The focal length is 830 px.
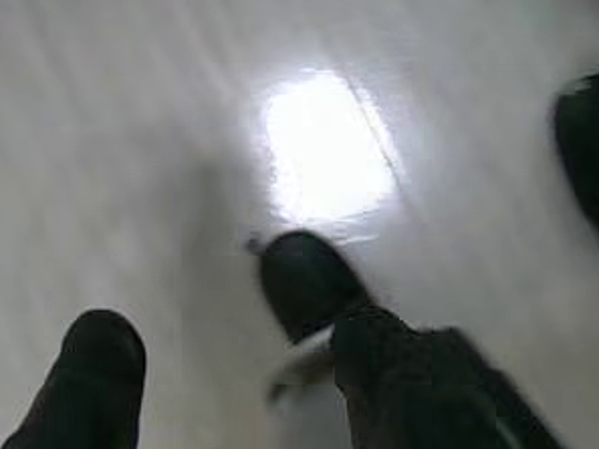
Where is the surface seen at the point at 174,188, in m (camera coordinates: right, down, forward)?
(-0.097, -0.028, 0.627)

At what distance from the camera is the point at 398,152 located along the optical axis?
62.7 centimetres

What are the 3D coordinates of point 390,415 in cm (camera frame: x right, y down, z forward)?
(0.8, 1.9, 8.2)

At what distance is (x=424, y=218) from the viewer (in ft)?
2.069

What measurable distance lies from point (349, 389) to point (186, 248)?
543mm

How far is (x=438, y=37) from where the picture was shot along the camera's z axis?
2.038 ft

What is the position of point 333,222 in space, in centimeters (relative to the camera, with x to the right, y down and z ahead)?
(2.4, -0.1, 63.0)

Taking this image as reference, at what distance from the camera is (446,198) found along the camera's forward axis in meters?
0.630

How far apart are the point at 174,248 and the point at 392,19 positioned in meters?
0.235

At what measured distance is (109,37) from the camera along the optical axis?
0.619m

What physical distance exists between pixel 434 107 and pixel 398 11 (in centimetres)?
7.6

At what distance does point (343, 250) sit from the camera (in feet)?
2.069

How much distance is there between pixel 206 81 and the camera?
2.040 feet

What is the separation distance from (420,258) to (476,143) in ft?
0.307

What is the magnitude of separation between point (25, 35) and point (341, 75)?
24.5cm

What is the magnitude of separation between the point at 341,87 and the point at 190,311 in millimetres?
204

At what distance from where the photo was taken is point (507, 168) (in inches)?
24.81

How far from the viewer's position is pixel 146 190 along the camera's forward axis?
2.058 feet
